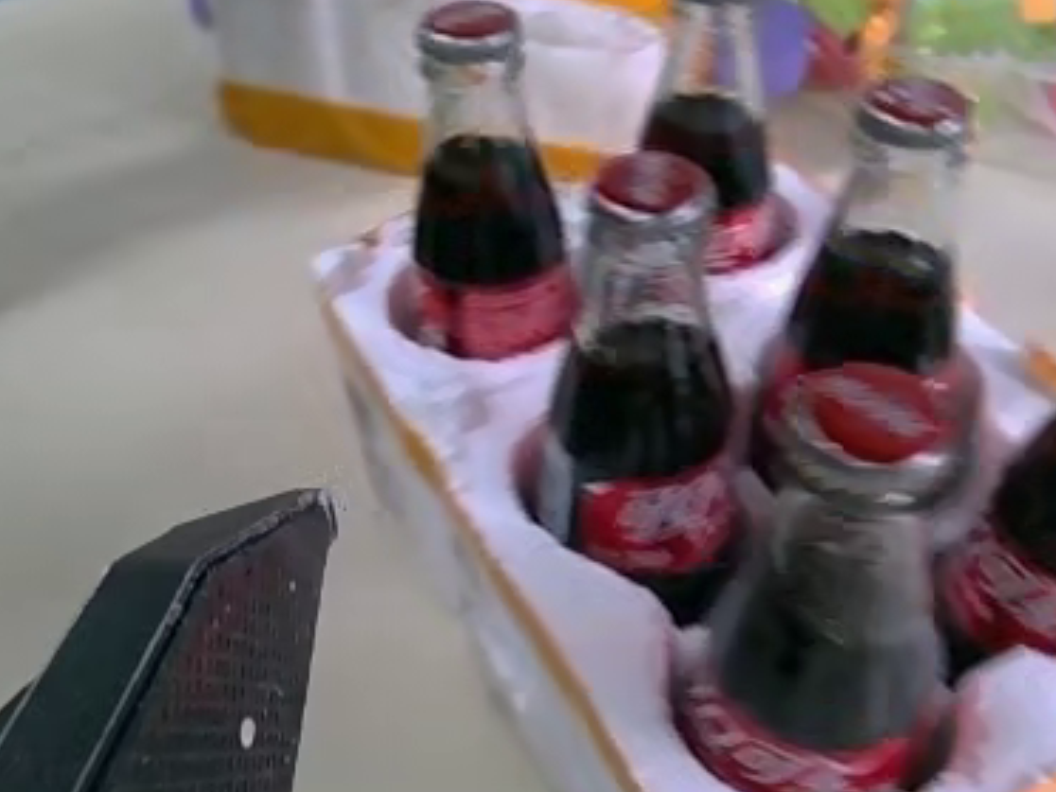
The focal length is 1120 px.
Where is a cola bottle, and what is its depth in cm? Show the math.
Position in the image: (637, 472)
Endpoints: (628, 575), (687, 162)
Size in the image = √((687 − 628)² + (575 − 162)²) = 417 px
Actual size ≈ 10.2 cm
Distance from the camera = focal length × actual size ÷ size in the image = 1120 × 10.2 ÷ 417 = 27.4 cm
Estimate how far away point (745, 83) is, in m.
0.345
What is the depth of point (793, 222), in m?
0.380
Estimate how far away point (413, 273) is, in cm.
36.0
